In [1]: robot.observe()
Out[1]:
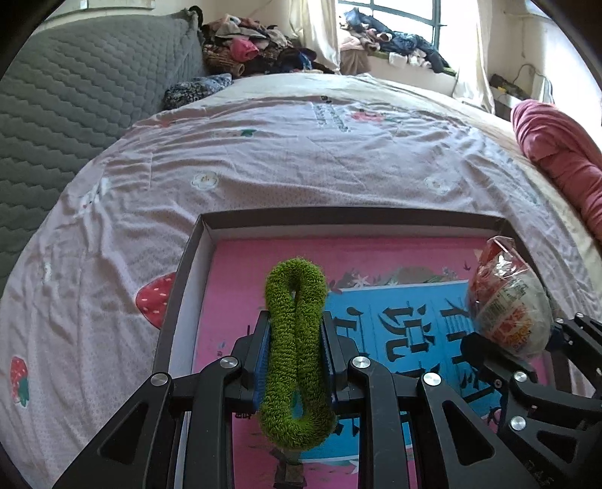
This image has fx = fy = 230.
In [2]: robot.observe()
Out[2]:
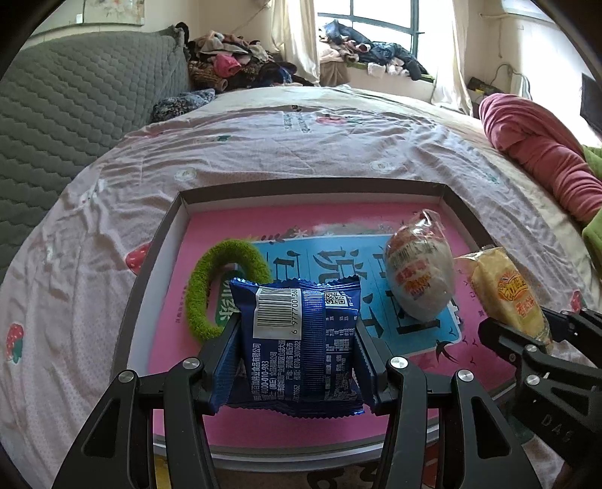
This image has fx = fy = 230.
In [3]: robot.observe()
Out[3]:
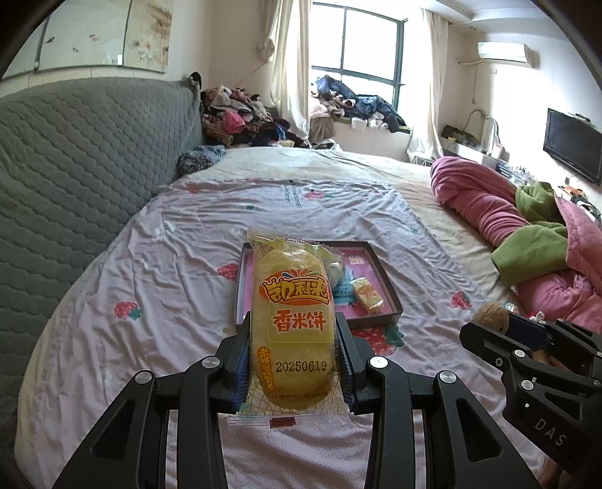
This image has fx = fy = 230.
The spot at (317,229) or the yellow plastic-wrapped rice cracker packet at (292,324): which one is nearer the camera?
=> the yellow plastic-wrapped rice cracker packet at (292,324)
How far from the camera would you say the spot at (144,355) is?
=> 29.1 cm
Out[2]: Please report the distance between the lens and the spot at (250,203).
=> 22.5 cm
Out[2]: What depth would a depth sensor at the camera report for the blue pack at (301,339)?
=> 9.6 cm
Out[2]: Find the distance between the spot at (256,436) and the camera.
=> 10.0 cm
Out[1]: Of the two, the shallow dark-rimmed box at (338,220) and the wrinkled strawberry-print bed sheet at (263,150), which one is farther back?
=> the wrinkled strawberry-print bed sheet
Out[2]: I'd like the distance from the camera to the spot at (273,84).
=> 120.6 cm
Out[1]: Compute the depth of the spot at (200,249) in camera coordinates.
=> 16.1 cm
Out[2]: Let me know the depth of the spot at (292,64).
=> 141.2 cm
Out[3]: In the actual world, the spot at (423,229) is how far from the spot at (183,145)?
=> 127.2 cm
